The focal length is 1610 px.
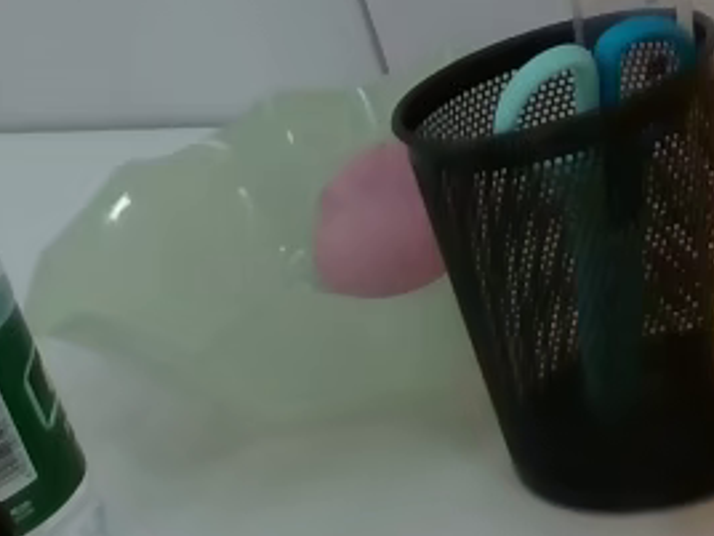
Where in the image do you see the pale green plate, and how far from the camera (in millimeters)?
(230, 300), 582 millimeters

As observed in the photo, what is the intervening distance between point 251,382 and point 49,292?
7.3 cm

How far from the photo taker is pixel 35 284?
20.65 inches

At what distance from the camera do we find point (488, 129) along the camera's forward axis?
434mm

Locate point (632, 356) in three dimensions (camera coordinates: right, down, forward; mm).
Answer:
(65, 21, 388)

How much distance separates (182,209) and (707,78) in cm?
26.5

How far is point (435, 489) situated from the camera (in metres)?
0.444

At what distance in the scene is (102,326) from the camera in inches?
19.44

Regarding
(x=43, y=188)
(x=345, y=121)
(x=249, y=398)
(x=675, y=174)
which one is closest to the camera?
(x=675, y=174)

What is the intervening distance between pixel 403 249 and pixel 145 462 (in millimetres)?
108

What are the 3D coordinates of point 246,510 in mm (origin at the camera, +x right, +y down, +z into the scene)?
(-32, 69, 466)

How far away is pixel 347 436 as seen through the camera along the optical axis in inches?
19.25

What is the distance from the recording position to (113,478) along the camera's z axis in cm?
51.3

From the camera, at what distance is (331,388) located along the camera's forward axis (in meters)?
0.511

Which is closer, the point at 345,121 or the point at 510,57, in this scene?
the point at 510,57

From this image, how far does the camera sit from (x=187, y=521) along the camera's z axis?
1.549ft

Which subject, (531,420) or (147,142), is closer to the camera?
(531,420)

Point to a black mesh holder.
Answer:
(587, 260)

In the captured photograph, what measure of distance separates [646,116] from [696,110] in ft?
0.051
